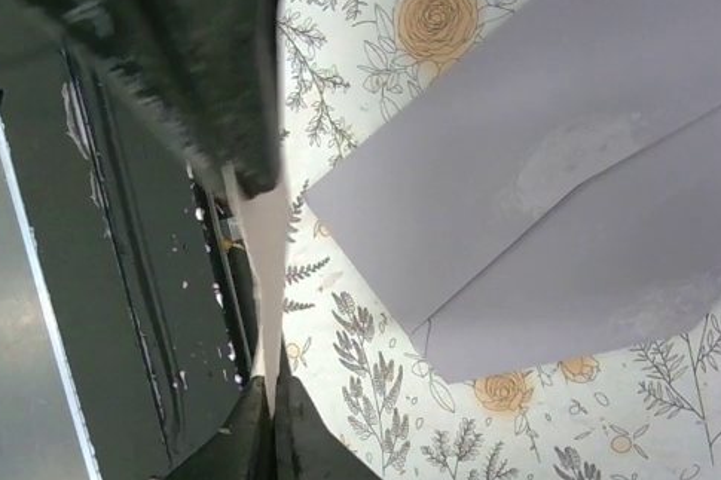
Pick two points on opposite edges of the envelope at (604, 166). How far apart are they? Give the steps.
Real size: about 16.2 cm
Opposite edges: (492, 34), (716, 297)
Size in the image = sqrt((716 - 492)^2 + (297 - 34)^2) = 345 px
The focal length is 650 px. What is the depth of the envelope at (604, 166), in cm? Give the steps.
Depth = focal length * real size / size in the image = 650 * 16.2 / 345 = 30.5 cm
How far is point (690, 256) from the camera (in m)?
0.29
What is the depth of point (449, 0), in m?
0.31
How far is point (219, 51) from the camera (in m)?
0.08
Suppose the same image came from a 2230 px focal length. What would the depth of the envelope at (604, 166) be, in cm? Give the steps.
Depth = focal length * real size / size in the image = 2230 * 16.2 / 345 = 104.7 cm
